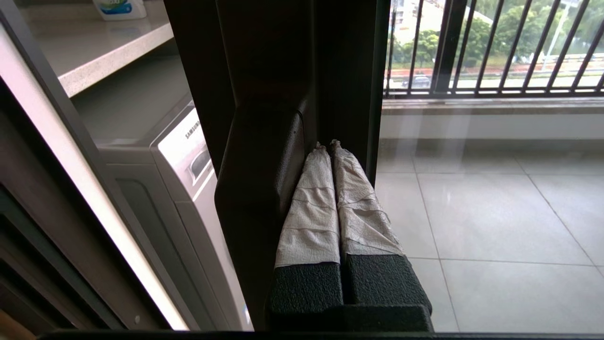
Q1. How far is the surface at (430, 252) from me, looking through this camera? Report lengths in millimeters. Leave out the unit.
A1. 1483

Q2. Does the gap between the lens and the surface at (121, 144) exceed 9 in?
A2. Yes.

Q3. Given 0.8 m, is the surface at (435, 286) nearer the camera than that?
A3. No.

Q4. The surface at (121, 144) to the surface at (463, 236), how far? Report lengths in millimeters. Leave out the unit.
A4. 1565

